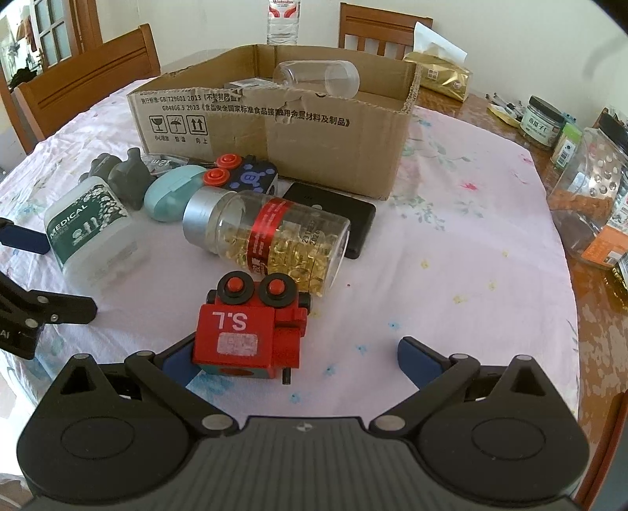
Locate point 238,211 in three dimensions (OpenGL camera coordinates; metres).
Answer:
(-0.036, 0.031, -0.151)

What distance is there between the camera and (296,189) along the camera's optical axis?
214 mm

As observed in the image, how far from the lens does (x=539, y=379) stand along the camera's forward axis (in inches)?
2.45

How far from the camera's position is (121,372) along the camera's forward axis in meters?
0.08

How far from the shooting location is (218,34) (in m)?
1.08

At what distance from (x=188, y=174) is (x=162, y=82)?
0.14 m

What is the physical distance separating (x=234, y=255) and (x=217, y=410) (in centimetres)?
10.3

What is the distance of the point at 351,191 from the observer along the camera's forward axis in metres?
0.21

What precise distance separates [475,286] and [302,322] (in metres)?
0.13

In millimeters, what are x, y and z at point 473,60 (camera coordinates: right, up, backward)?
(718, 890, -846)

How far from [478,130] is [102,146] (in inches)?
20.23

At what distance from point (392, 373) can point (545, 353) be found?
0.387 feet

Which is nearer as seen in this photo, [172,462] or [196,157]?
[172,462]

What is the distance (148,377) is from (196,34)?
1730 mm

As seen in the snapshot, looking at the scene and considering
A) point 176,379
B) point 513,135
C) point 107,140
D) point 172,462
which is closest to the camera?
point 172,462

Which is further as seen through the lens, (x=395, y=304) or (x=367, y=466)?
(x=395, y=304)

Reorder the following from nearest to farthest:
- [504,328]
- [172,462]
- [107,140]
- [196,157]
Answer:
[172,462] → [504,328] → [196,157] → [107,140]

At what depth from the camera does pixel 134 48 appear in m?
0.48

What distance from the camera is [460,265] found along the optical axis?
186 millimetres

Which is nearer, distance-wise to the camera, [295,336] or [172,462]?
[172,462]

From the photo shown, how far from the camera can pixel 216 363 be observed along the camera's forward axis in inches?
4.54

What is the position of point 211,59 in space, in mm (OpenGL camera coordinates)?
(-118, 265, -284)

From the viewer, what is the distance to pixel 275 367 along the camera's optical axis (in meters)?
0.13
